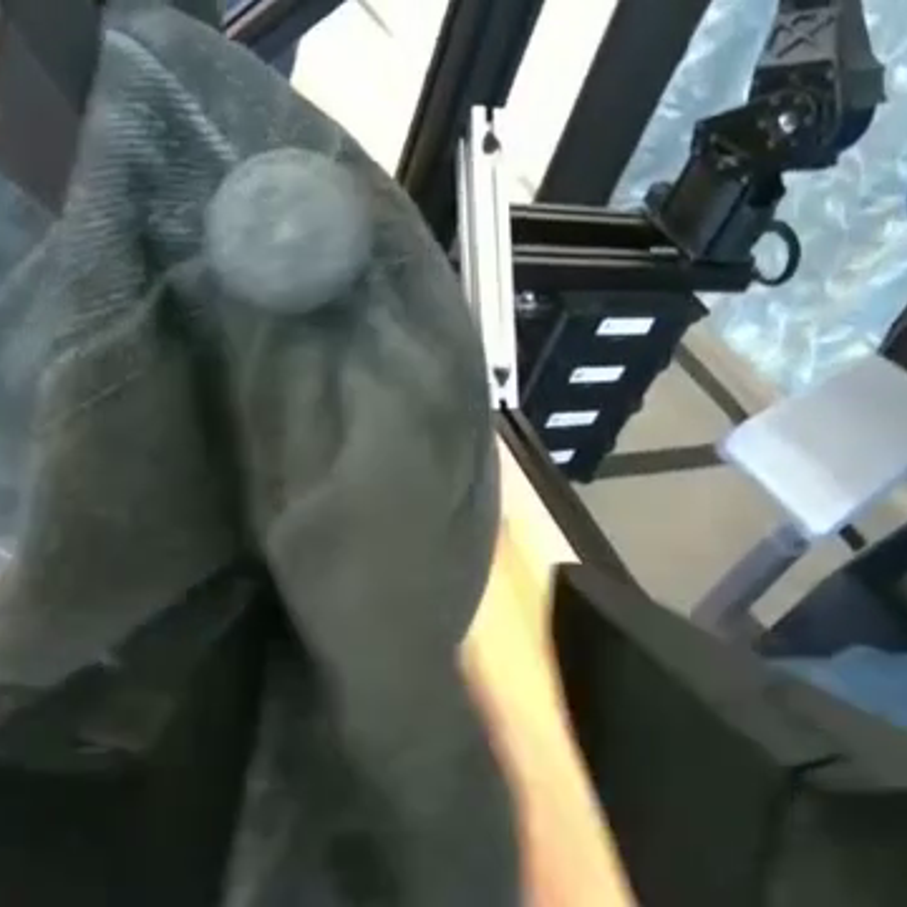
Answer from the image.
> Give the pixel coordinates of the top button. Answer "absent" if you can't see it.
(x=280, y=225)
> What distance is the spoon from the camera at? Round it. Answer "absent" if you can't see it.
absent
